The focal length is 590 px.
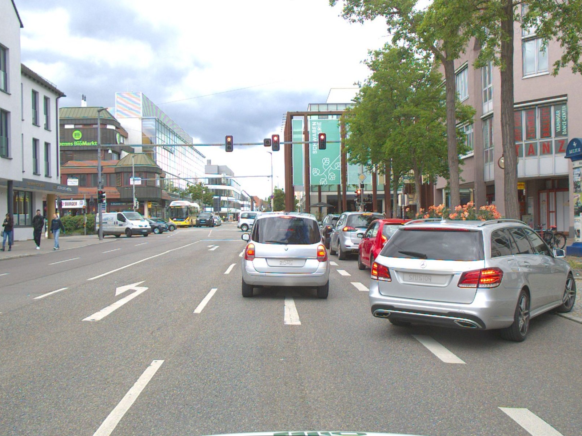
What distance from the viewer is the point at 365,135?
27.7 metres

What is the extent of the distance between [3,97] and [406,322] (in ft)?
91.4

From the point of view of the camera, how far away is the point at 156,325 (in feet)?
26.7

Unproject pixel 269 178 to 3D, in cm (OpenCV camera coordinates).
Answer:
(-257, -448, 6928)

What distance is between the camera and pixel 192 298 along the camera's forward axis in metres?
10.7

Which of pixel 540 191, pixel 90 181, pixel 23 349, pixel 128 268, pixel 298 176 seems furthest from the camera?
pixel 90 181

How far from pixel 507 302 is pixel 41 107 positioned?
133 feet

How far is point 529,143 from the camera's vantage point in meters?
32.8

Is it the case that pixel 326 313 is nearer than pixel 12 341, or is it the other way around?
pixel 12 341

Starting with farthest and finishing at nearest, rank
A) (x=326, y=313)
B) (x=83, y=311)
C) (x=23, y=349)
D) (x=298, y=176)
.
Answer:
(x=298, y=176) > (x=326, y=313) > (x=83, y=311) > (x=23, y=349)

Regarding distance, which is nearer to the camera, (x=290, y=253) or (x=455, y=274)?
(x=455, y=274)

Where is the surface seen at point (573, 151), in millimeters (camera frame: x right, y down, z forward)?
(10450, -2337, 21706)

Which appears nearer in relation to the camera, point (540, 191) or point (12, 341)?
point (12, 341)

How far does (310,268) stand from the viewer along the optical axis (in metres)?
10.7

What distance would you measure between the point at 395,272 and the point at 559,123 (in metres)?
28.0

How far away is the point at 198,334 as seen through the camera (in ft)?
24.5

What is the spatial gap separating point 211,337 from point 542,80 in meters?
29.8

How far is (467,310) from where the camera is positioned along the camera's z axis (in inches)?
266

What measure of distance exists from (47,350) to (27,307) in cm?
342

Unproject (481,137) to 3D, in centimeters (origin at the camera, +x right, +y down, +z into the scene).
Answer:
(1187, -477, 3653)

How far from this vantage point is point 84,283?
41.6ft

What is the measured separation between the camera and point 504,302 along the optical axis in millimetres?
6830

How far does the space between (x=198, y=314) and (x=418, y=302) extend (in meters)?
3.57
